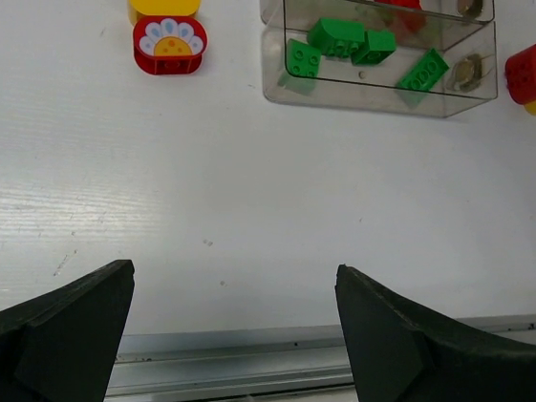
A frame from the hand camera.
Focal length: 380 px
The red flower-faced lego near (169, 44) never gets reached by a sideways scan starting at the image centre if the scan goes which way, right or left?
right
Which side edge, left or right, would the red flower-faced lego near (169, 44) leave the frame through if it took the longest horizontal path out?
right
